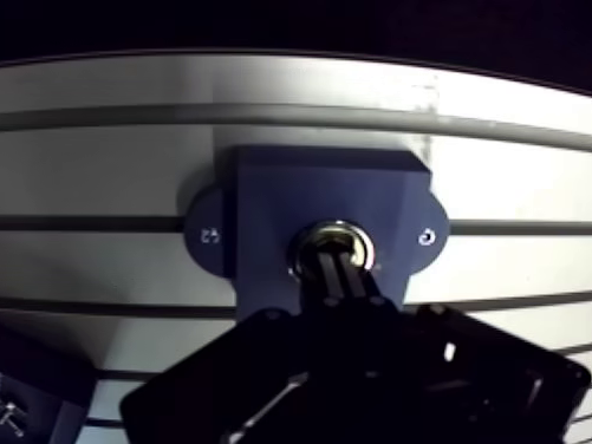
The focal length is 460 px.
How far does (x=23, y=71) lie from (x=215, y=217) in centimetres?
10.3

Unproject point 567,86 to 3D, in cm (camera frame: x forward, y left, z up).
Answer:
(18.6, -13.4, 6.6)

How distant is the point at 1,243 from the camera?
0.189 m

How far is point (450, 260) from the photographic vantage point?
0.725 ft

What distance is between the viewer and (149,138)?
0.175 m

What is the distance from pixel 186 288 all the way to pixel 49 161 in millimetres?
88

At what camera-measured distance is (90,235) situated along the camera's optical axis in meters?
0.192

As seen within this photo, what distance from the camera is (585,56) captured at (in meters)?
0.180

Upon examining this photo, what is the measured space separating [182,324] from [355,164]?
12.1 centimetres

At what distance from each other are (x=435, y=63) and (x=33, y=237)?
0.198 m

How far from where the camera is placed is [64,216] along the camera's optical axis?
0.192 m

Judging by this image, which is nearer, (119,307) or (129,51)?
(129,51)

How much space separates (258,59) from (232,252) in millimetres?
78

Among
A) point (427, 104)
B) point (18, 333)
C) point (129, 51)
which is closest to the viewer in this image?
point (129, 51)

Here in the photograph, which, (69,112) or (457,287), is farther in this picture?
(457,287)

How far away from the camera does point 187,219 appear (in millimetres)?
185

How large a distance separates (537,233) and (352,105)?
5.07 inches

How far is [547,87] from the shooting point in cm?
18.3

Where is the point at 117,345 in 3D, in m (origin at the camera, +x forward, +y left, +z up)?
(0.226, 0.096, -0.067)

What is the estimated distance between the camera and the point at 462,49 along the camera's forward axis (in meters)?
0.174

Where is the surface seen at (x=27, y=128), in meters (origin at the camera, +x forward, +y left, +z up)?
(0.166, 0.114, 0.041)

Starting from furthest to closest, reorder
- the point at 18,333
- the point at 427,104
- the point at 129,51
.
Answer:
the point at 18,333
the point at 427,104
the point at 129,51
